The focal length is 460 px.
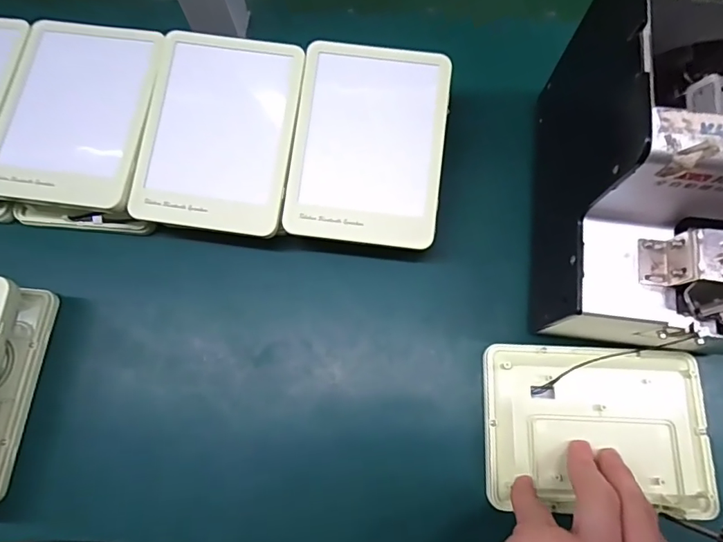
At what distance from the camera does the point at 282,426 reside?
0.298m

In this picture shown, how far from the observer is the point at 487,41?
419 millimetres

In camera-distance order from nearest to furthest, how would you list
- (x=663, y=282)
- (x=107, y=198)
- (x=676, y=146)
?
(x=676, y=146) < (x=663, y=282) < (x=107, y=198)

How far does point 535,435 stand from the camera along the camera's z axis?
0.279 m

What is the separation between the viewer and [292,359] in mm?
312

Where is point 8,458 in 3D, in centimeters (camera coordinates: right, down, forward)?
(-21.8, 11.6, 29.0)

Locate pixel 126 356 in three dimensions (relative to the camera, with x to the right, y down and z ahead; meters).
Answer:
(-0.158, 0.057, 0.313)

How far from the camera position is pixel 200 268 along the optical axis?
0.331 meters

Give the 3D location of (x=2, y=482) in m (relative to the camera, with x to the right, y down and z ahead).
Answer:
(-0.220, 0.130, 0.288)

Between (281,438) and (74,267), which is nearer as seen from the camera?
(281,438)

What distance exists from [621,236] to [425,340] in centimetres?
13.6

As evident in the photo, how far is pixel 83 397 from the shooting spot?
0.998 feet

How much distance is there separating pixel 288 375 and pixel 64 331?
0.157 meters

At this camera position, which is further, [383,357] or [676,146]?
[383,357]

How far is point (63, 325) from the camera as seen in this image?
1.053 ft

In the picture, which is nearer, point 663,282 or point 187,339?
point 663,282

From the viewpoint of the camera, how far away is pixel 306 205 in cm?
30.3

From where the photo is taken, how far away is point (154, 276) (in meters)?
0.330

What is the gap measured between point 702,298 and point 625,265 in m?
0.046

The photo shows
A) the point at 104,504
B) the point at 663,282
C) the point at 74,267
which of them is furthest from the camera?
the point at 74,267

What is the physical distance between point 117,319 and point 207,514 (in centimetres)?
14.2

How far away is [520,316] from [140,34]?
33.5cm

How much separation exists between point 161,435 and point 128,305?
0.092 metres
